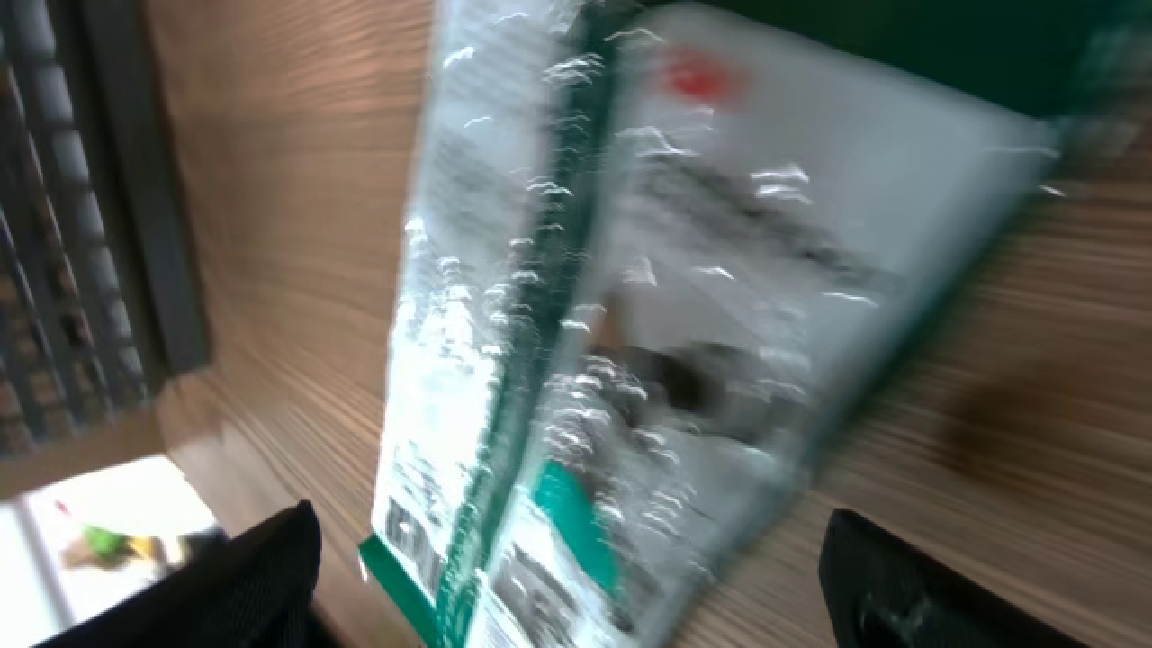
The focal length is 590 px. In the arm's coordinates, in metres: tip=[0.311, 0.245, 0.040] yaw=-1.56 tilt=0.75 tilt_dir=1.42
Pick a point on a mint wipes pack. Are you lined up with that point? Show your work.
Mint wipes pack: pixel (726, 177)
Going straight down, the gripper lands at: (725, 427)
Error right in the picture ≈ -0.004 m
Error up in the picture ≈ 0.054 m
Picture right, in the arm's axes = (cos(yaw), sin(yaw)) = (cos(-1.56), sin(-1.56)) = (0.011, -1.000)
Picture up, in the arm's axes = (-sin(yaw), cos(yaw)) = (1.000, 0.011)
Move = error right × picture right + error up × picture up = -0.004 × (0.011, -1.000) + 0.054 × (1.000, 0.011) = (0.054, 0.005) m
Goal = tip + move = (0.311, 0.245) + (0.054, 0.005) = (0.365, 0.250) m
Distance to move = √(0.054² + 0.005²) = 0.054 m
Lined up (within 0.02 m)? 0.054 ≥ 0.02, so no
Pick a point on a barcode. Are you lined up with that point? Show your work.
Barcode: pixel (405, 533)
Going straight down, the gripper lands at: (725, 427)
Error right in the picture ≈ -0.155 m
Error up in the picture ≈ -0.115 m
Picture right, in the arm's axes = (cos(yaw), sin(yaw)) = (cos(-1.56), sin(-1.56)) = (0.011, -1.000)
Picture up, in the arm's axes = (-sin(yaw), cos(yaw)) = (1.000, 0.011)
Move = error right × picture right + error up × picture up = -0.155 × (0.011, -1.000) + (-0.115) × (1.000, 0.011) = (-0.117, 0.154) m
Goal = tip + move = (0.311, 0.245) + (-0.117, 0.154) = (0.194, 0.399) m
Distance to move = √((-0.117)² + 0.154²) = 0.193 m
Lined up (within 0.02 m)? 0.193 ≥ 0.02, so no
